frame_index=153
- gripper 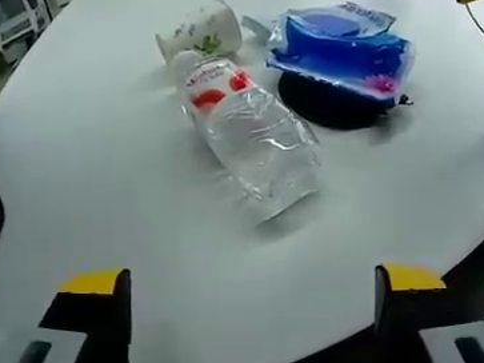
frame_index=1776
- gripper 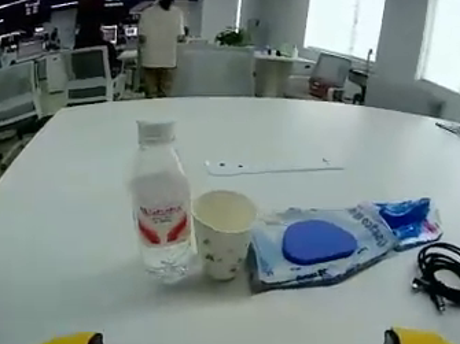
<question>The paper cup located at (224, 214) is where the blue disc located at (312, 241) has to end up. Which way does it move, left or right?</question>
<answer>left</answer>
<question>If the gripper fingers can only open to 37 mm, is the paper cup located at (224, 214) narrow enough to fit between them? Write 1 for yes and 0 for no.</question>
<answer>0</answer>
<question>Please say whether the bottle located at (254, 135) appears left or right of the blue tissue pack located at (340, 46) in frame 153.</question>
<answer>left</answer>
